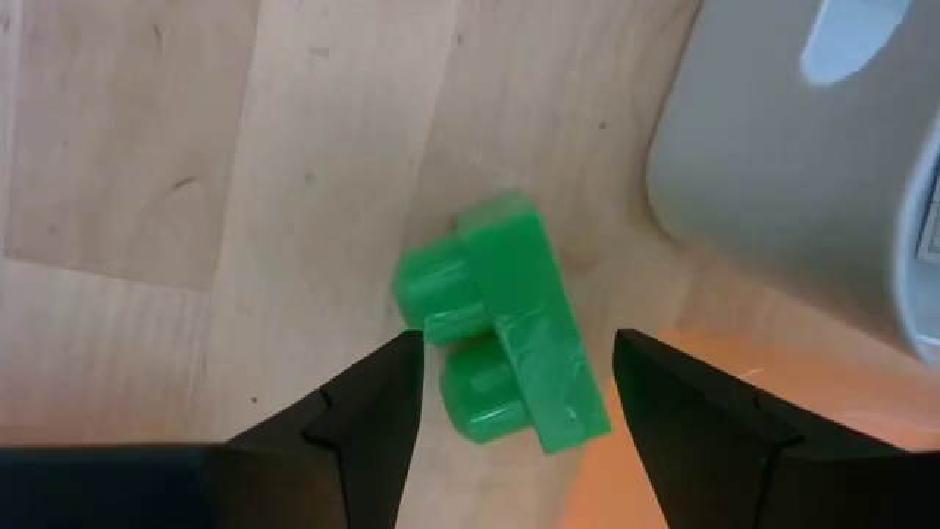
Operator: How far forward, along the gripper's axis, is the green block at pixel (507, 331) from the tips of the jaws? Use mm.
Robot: Roughly 5 millimeters.
